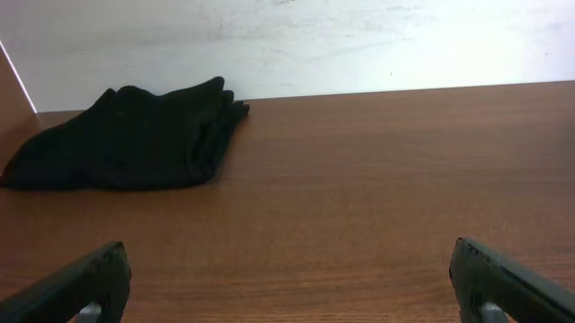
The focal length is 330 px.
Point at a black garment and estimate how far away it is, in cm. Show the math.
Location: (144, 143)
Endpoints: (19, 149), (233, 129)
Size in pixels = √((233 − 19)² + (149 − 129)²) = 215 px
Real size ≈ 30.3 cm
Distance from the camera = focal length × real size ÷ size in pixels = 330 × 30.3 ÷ 215 = 46.5 cm
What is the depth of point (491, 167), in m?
0.398
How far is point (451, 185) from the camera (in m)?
0.377
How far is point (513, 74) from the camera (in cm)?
59.4
